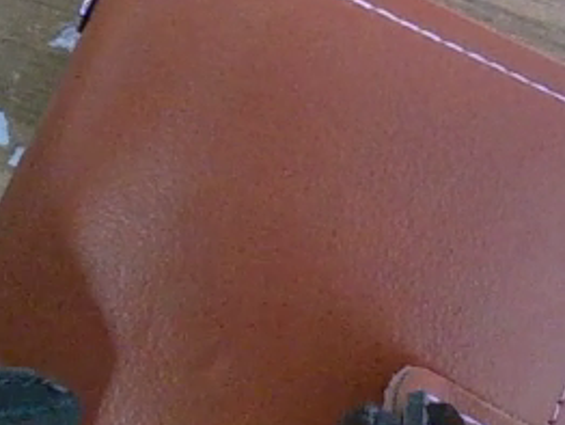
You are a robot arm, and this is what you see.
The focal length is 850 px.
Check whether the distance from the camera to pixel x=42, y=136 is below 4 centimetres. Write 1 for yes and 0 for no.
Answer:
0
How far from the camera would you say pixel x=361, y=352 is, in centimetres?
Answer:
I'd estimate 10.2 centimetres.
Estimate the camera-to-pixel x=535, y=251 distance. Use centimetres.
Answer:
Roughly 10.1 centimetres from the viewpoint.
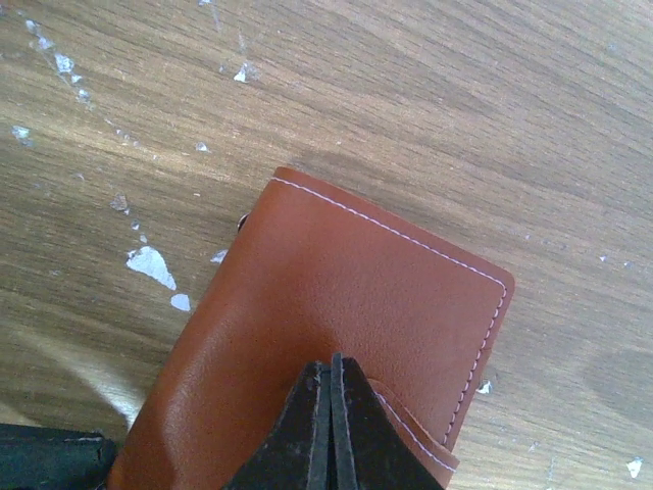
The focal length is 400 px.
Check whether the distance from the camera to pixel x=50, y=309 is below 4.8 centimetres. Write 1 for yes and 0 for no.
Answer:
0
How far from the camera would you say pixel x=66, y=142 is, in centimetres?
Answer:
I'd estimate 9.6 centimetres.
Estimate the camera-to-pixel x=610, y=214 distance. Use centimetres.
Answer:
Roughly 12.9 centimetres from the viewpoint.
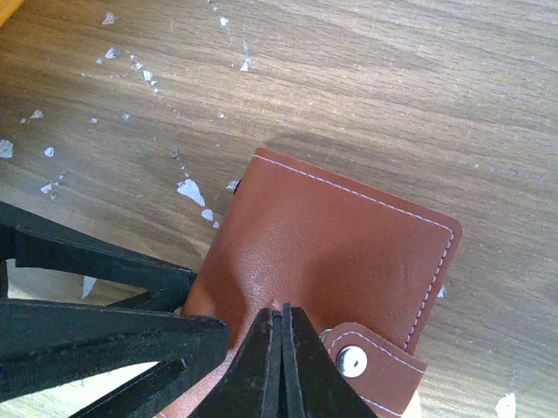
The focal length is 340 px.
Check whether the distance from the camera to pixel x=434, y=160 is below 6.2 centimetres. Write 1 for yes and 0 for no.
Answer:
0
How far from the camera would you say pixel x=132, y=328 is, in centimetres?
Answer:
I'd estimate 8.2 centimetres.
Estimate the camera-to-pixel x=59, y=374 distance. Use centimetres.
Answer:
Roughly 6.8 centimetres from the viewpoint.
